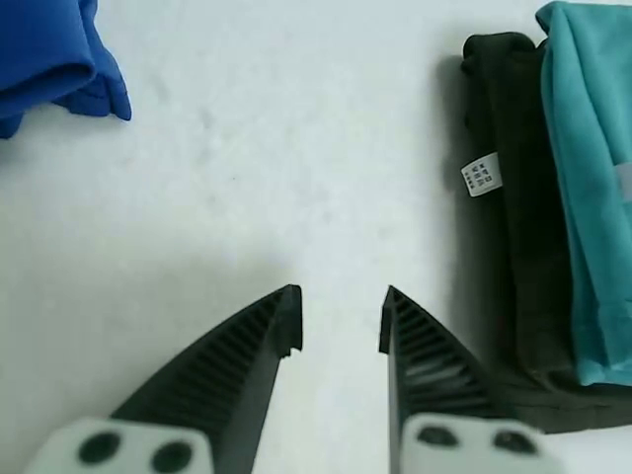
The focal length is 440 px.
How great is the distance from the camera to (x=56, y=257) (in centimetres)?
14.5

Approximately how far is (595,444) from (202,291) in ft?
0.533

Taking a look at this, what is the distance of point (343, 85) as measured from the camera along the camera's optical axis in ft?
0.652

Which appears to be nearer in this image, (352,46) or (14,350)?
(14,350)

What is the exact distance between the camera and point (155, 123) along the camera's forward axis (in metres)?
0.169

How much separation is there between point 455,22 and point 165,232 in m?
0.182

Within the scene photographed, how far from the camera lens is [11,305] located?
13.7 centimetres

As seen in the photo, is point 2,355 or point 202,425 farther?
point 2,355

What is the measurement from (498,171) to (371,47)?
85 millimetres

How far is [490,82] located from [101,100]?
15.5 cm

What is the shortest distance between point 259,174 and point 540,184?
107 mm

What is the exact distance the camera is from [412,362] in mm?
97

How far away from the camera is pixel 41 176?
0.497 feet

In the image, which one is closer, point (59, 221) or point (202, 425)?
point (202, 425)

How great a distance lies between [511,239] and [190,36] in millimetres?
153

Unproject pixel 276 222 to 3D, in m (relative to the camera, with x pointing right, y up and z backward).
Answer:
(-0.019, 0.006, -0.169)

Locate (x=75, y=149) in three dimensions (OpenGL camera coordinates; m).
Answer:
(-0.088, 0.031, -0.158)

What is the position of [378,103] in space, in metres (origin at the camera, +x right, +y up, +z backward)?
(0.024, 0.061, -0.201)

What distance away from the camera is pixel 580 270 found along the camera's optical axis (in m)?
0.150

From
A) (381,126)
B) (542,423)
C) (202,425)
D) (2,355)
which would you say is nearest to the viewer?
(202,425)

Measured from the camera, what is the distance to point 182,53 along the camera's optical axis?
0.597ft

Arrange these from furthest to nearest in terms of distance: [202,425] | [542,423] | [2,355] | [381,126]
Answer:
[381,126] > [542,423] > [2,355] > [202,425]

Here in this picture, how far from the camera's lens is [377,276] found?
0.172 metres
